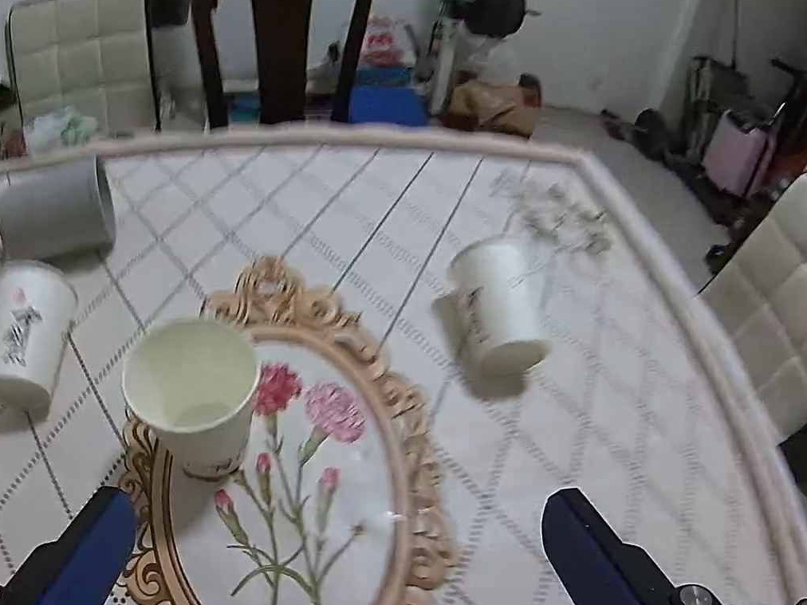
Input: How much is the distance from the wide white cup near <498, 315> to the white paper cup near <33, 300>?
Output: ~34.1 centimeters.
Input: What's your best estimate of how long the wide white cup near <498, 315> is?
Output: ~10.6 centimeters.
